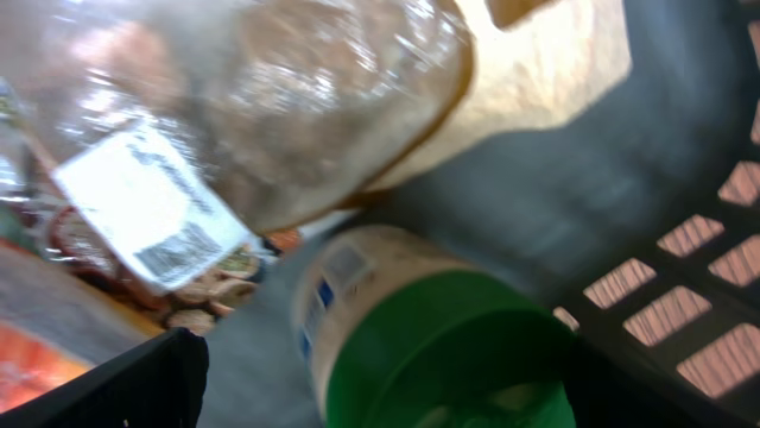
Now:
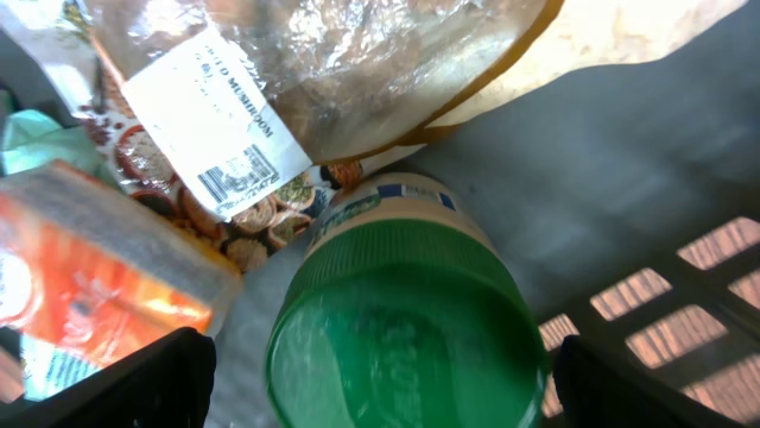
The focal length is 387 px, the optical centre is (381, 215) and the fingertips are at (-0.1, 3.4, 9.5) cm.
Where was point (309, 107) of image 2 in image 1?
[246, 185]
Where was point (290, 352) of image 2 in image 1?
out of view
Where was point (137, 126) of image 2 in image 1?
[70, 207]
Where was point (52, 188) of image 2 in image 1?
out of view
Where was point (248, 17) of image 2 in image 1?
[181, 109]
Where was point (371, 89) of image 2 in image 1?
[306, 165]
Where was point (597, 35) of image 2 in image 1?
[506, 105]
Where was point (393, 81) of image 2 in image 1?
[326, 156]
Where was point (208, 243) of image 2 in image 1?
[149, 316]
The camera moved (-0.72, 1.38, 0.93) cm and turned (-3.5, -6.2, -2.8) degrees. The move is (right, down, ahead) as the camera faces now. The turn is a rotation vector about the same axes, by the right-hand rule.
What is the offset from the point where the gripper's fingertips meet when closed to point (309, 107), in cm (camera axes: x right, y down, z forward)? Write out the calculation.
In image 1: (246, 185)
Lens distortion: small
Without the rotation = (246, 185) rotated by (3.5, 6.2, 2.8) degrees = (293, 157)
Shift in y = 157 - 107 = 50 px
Pixels from centre = 157 - 215 = -58 px
Depth = (focal length · move down - pixels from centre · move ahead) / shift = (387 · 1.38 - (-58) · 0.93) / 50 = (534.06 - (-53.94)) / 50 = 588 / 50 = 11.8 cm
Right of the camera = (x - centre x) · depth / focal length = (309 - 381) · 11.8 / 387 = -2.2 cm
Down from the camera = (y - centre y) · depth / focal length = (107 - 215) · 11.8 / 387 = -3.3 cm
From the fingertips = (right, down, depth) - fingertips = (-2.2, -3.3, 11.8) - (-0.1, 3.4, 9.5) = (-2.1, -6.7, 2.3) cm
Between the fingers? no
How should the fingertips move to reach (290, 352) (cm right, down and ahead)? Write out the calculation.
In image 1: out of view, so can't triangulate
Depth ≈ 8.3 cm
Right of the camera = (x - centre x) · depth / focal length = (290 - 381) · 8.3 / 387 = -2.0 cm
Down from the camera = (y - centre y) · depth / focal length = (352 - 215) · 8.3 / 387 = 2.9 cm
From the fingertips = (right, down, depth) - fingertips = (-2.0, 2.9, 8.3) - (-0.1, 3.4, 9.5) = (-1.9, -0.5, -1.2) cm
Between the fingers? yes
